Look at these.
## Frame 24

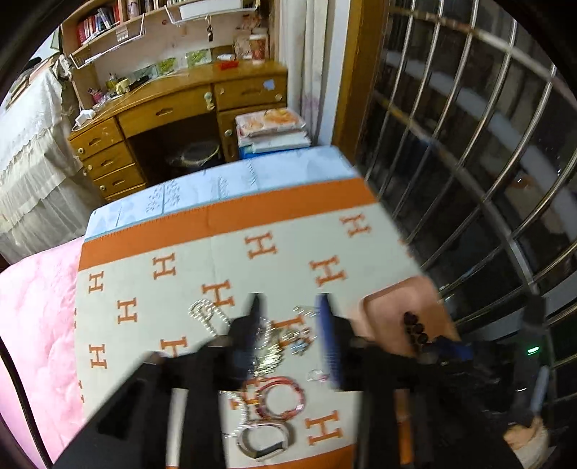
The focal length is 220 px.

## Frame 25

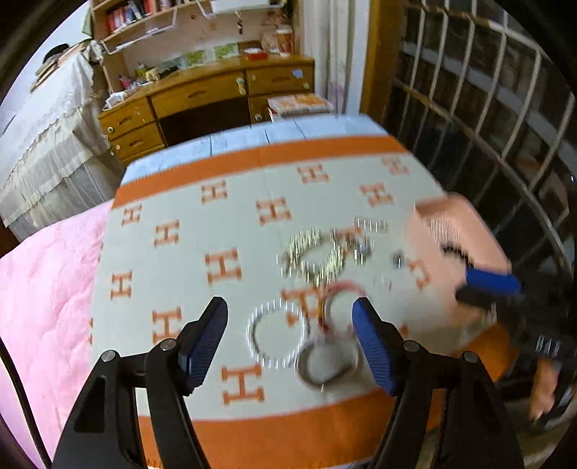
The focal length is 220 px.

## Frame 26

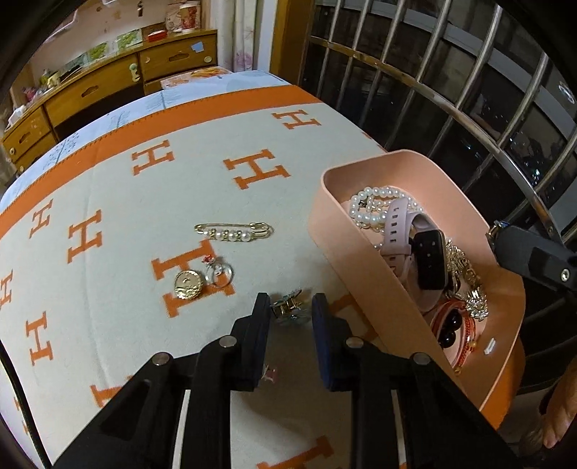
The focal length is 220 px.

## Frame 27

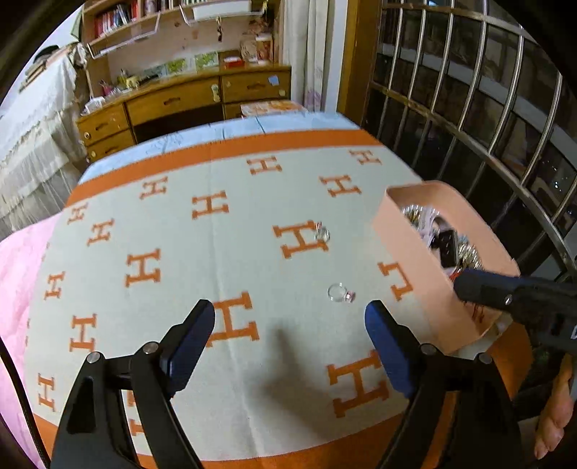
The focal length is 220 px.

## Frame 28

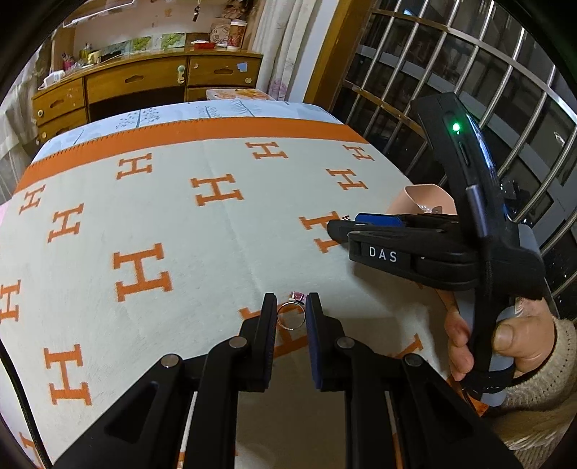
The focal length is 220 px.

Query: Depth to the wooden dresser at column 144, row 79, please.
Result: 60.0 cm
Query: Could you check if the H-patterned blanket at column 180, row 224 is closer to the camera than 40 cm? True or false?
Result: True
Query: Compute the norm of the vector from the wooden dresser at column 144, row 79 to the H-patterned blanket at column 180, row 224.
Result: 96.3 cm
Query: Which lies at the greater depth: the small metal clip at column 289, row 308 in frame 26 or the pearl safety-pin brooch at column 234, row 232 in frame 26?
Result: The pearl safety-pin brooch
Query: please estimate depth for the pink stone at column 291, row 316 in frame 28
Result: 15.2 cm
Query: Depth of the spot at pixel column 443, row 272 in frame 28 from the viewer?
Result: 8.5 cm
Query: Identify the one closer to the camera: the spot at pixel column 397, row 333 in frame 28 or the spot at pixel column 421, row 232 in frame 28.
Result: The spot at pixel column 421, row 232 in frame 28
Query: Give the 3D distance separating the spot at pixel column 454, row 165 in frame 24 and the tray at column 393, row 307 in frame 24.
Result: 44.2 cm
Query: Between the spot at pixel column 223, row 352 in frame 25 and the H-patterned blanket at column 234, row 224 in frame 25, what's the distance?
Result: 17.8 cm
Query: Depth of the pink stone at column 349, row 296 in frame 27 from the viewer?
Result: 18.9 cm
